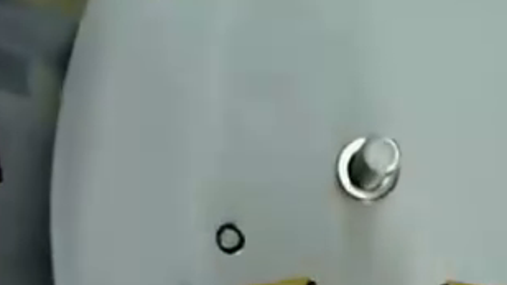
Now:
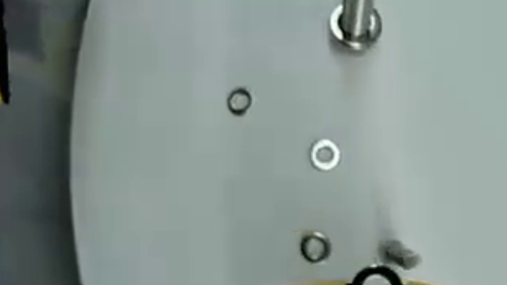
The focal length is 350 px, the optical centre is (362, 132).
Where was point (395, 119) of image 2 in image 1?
[399, 277]
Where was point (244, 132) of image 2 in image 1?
[232, 272]
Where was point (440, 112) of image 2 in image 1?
[448, 272]
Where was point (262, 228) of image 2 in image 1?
out of view
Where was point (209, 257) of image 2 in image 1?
out of view
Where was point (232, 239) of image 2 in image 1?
out of view
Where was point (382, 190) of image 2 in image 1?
out of view
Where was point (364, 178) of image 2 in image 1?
out of view
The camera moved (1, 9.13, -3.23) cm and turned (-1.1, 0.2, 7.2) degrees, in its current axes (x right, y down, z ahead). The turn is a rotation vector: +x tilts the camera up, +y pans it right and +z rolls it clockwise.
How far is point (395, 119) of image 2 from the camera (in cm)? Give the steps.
Match in image 1: (399, 277)
Lens distortion: too large to triangulate
Depth ~ 23.7 cm
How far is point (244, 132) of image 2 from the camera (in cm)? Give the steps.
Match in image 1: (232, 272)
Lens distortion: too large to triangulate
Depth ~ 22.6 cm
